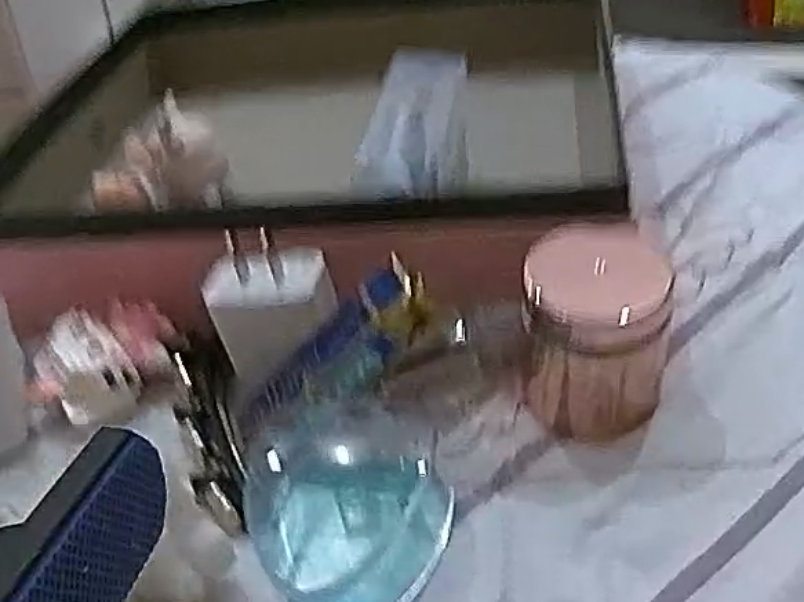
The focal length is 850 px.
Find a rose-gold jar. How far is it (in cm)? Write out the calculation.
Location: (595, 284)
Edge pixels: (599, 226), (599, 440)
Apparent span = 440 - 226 = 214 px
Physical span ~ 6.6 cm
Distance = focal length * physical span / apparent span = 850 * 6.6 / 214 = 26.2 cm
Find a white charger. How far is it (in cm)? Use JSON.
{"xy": [272, 296], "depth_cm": 26.0}
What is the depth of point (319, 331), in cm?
26.0
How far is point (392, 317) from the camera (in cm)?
25.0
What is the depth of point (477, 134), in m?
0.42
